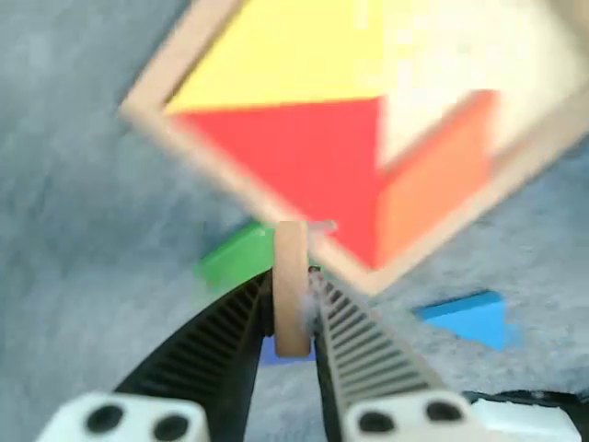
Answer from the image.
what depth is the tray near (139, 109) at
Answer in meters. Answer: 0.133 meters
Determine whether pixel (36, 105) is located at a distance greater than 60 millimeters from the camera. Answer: yep
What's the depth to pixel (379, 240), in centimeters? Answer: 15.9 centimeters
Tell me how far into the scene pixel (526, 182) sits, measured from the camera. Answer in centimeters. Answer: 15.7 centimeters
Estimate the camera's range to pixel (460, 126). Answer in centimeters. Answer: 13.6 centimeters
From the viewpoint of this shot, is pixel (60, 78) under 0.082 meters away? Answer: nope
